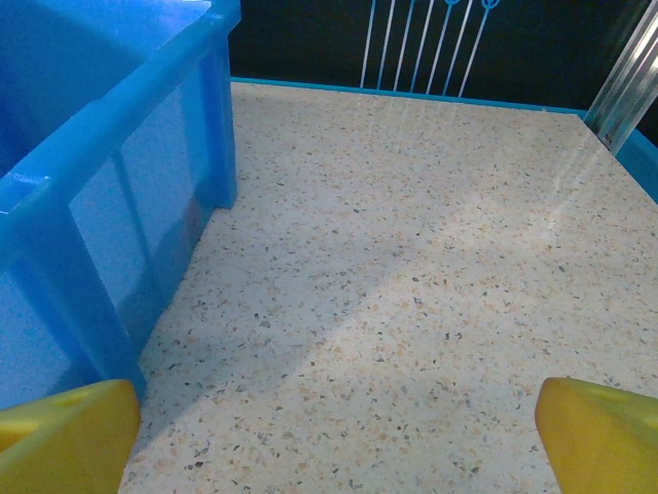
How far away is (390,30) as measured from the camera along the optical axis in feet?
1.307

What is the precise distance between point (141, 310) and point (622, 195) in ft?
1.164

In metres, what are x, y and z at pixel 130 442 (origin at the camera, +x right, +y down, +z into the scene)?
(-0.046, 0.043, 0.091)

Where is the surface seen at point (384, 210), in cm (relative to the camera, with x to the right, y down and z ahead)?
(3.7, -2.8, 27.7)

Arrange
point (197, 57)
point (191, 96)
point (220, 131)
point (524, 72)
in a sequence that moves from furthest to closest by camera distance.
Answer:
1. point (524, 72)
2. point (220, 131)
3. point (191, 96)
4. point (197, 57)

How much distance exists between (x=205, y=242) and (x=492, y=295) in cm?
17.2

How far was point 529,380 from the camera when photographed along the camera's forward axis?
0.195 meters

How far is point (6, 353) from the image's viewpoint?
0.098m

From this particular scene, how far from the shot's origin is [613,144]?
441mm

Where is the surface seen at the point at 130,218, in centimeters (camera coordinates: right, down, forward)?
(-7.5, -1.2, 15.0)

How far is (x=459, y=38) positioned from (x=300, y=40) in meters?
0.160

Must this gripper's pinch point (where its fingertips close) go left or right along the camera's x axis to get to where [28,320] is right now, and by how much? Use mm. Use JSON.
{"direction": "left", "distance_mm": 80}

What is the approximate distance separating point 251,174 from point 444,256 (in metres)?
0.147

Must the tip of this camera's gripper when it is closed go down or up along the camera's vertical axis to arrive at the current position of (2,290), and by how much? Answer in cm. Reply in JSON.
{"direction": "up", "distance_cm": 2.5}

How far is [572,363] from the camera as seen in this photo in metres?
0.204

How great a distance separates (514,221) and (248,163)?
197 mm

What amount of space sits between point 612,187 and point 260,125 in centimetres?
29.5

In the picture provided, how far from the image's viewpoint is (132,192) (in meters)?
0.149

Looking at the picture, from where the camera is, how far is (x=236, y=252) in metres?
0.236

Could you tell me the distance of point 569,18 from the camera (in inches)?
15.37

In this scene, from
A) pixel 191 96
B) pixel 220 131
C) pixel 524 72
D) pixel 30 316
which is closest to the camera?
pixel 30 316

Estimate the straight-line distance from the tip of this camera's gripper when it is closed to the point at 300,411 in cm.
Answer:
9.0

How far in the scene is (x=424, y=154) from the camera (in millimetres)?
332

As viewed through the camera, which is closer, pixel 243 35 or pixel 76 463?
pixel 76 463

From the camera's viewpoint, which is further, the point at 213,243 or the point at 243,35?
the point at 243,35

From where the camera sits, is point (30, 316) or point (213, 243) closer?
point (30, 316)

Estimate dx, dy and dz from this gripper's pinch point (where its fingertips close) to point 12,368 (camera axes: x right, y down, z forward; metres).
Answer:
(-0.082, -0.005, 0.008)
